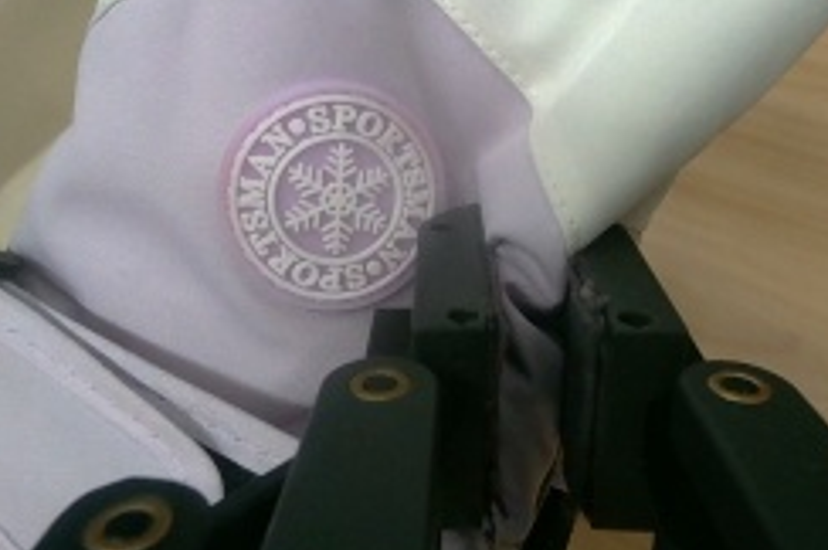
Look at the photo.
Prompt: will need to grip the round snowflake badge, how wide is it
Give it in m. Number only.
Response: 0.027

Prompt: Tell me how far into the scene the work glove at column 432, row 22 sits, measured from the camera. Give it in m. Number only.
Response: 0.097

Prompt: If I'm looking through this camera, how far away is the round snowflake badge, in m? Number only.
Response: 0.095

